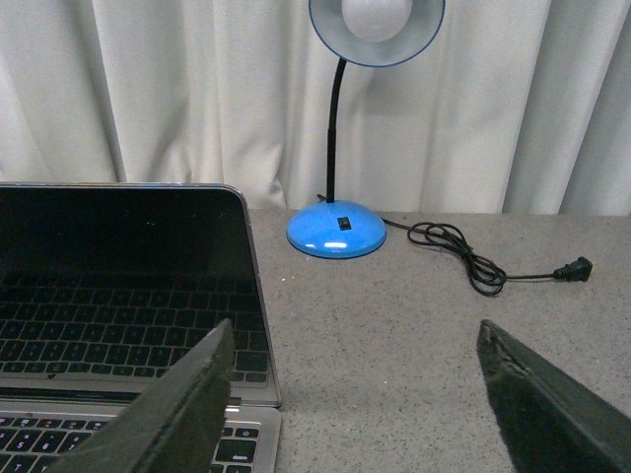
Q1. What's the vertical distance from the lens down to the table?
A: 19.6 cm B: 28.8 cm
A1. B

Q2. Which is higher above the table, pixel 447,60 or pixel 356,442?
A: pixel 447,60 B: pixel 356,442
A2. A

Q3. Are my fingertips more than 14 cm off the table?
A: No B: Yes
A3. B

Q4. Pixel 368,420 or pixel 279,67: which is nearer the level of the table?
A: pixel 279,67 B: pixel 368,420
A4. B

